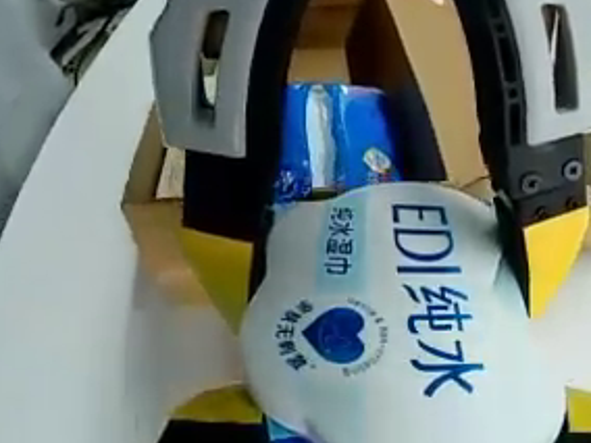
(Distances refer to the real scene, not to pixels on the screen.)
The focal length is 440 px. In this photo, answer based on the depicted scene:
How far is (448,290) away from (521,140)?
0.041m

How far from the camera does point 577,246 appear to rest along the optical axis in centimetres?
10.4

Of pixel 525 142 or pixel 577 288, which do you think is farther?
pixel 577 288

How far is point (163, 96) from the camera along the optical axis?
0.102 m

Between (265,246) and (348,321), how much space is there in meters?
0.034

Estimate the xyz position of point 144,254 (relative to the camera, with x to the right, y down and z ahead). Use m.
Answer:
(-0.080, 0.018, 0.220)

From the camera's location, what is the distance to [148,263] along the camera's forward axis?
0.740 ft

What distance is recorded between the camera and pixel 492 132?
0.097 meters

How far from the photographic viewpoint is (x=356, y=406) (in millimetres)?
82

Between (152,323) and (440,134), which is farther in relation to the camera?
(152,323)

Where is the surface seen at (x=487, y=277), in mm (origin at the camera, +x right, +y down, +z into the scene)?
(48, 15, 104)

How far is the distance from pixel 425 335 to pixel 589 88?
70 millimetres

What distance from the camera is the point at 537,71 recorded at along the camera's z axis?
0.082m

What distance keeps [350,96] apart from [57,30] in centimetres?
216.4

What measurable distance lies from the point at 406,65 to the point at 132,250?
219 mm

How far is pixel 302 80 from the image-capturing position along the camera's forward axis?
1.296 feet

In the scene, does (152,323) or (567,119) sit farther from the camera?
(152,323)

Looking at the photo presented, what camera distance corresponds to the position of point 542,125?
0.088 m

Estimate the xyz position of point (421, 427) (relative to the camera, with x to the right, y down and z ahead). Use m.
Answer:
(0.022, 0.040, 0.075)

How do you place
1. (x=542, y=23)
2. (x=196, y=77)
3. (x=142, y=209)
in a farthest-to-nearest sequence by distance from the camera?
(x=142, y=209) → (x=196, y=77) → (x=542, y=23)

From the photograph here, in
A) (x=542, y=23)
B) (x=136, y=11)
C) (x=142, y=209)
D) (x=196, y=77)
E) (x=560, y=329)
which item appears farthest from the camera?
(x=136, y=11)

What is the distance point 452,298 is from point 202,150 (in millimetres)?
70

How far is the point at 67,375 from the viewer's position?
9.15 inches
